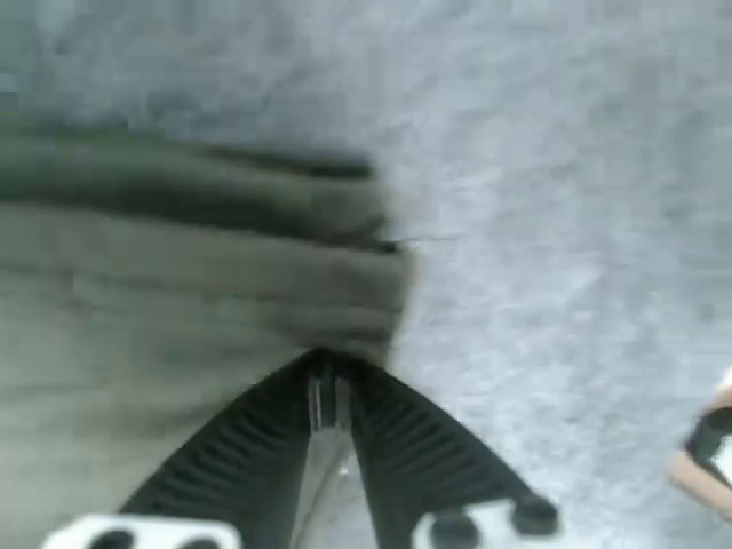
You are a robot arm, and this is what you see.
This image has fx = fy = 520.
- the surface at (451, 428) distance to camera: 4.0 inches
- sensor-to-surface at (248, 498) distance: 3.4 inches
- camera range to the surface at (240, 436): 3.9 inches
- the surface at (386, 421) z-depth: 4.1 inches
- sensor-to-surface at (412, 428) distance: 4.0 inches
- deeper object, the surface at (156, 486) vs the surface at (384, 386): the surface at (384, 386)
- the surface at (156, 486) to the surface at (386, 421) straight line: 1.7 inches
